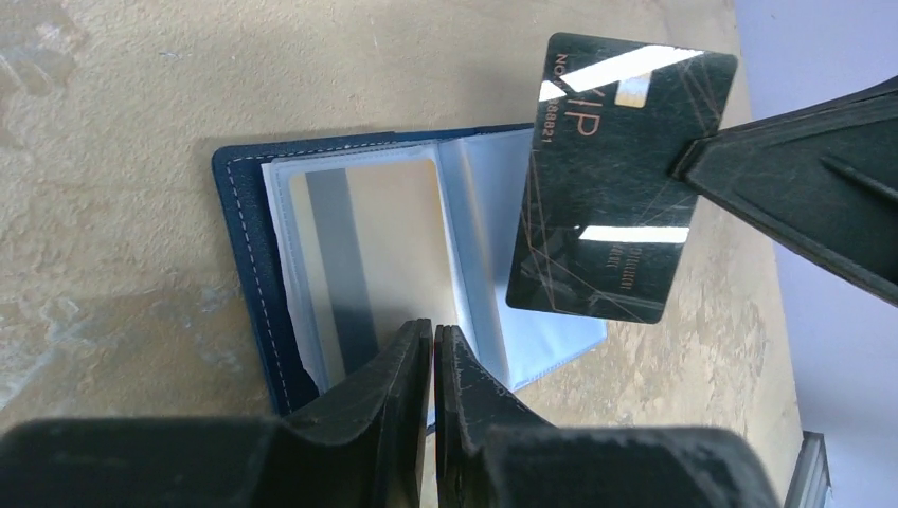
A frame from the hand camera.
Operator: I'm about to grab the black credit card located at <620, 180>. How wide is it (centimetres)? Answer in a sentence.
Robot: The real-world width of the black credit card located at <620, 180> is close to 5.2 cm.
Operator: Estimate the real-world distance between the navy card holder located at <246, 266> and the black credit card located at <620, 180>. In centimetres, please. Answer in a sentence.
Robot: The distance separating the navy card holder located at <246, 266> and the black credit card located at <620, 180> is roughly 11.1 cm.
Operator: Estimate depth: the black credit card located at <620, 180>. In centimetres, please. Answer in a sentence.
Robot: The distance between the lens and the black credit card located at <620, 180> is 13.9 cm.
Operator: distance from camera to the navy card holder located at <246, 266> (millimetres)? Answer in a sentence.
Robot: The estimated depth of the navy card holder located at <246, 266> from the camera is 122 mm.
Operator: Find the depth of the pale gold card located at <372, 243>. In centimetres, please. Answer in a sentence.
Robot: The distance from the camera to the pale gold card located at <372, 243> is 13.9 cm.
